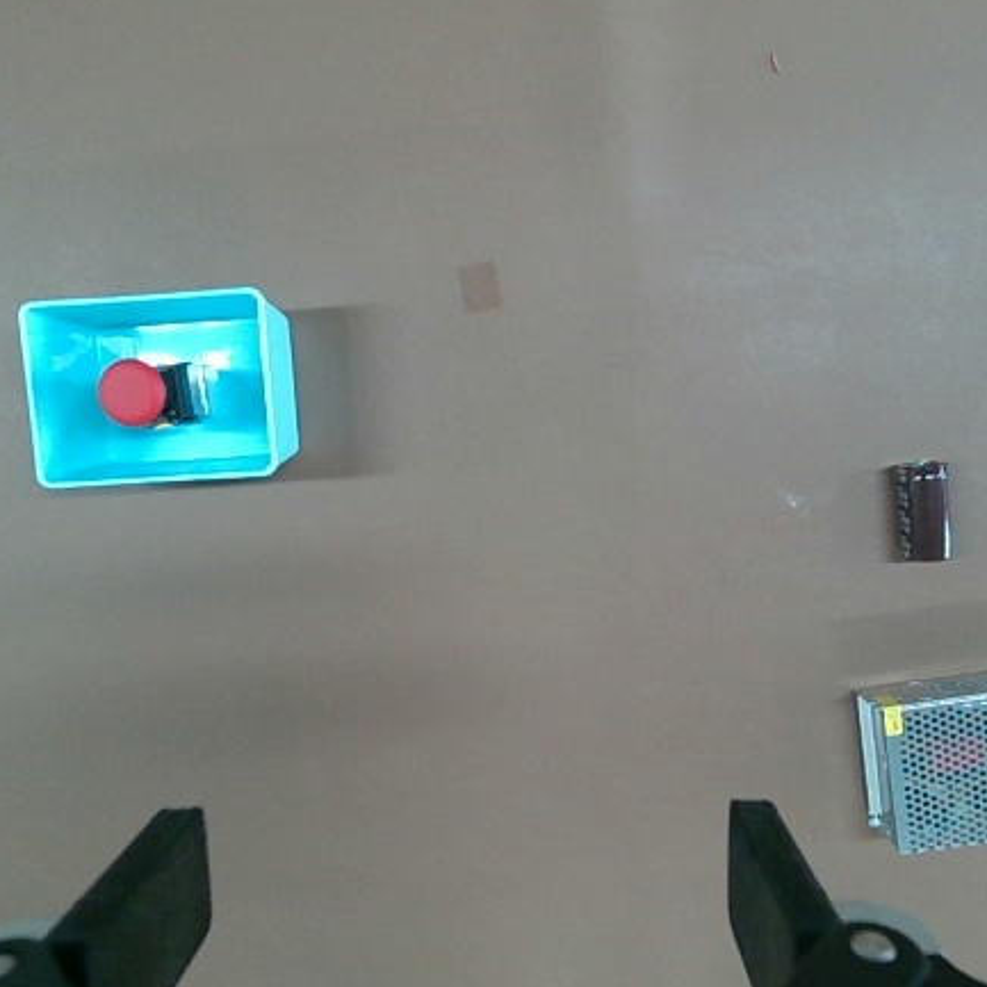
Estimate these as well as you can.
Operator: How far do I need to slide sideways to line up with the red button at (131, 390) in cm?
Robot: 21.7 left
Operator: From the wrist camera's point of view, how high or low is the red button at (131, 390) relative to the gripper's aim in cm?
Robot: 8.9 up
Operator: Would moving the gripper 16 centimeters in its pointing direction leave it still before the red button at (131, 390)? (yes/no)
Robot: Yes
